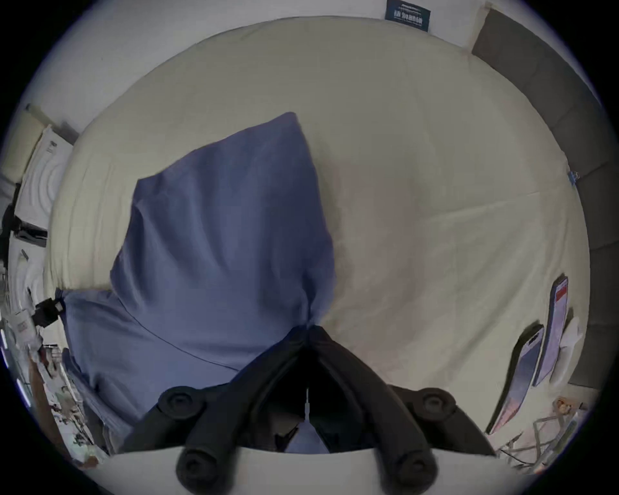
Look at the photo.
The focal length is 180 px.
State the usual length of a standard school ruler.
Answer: About 30 centimetres
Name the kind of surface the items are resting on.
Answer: A pale, fabric-covered surface
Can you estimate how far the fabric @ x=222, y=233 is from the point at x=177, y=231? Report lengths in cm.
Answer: The direct distance between the point at x=177, y=231 and the fabric @ x=222, y=233 works out to 4.8 cm.
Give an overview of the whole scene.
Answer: A blue-grey cloth lies partly folded on a pale, cream-coloured covered surface, with black gripper fingers reaching in from the bottom. Two phone-like devices rest near the right edge, next to a dark grey padded panel. Assorted equipment and clutter can be seen along the left side.
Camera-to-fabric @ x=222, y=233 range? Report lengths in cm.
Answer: In camera coordinates, the fabric @ x=222, y=233 has a depth of 13.8 cm.
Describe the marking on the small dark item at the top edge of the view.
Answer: It has pale lettering on a dark blue background.
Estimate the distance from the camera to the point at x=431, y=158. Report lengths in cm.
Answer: As far as I can tell, the point at x=431, y=158 is 12.4 cm from the camera.
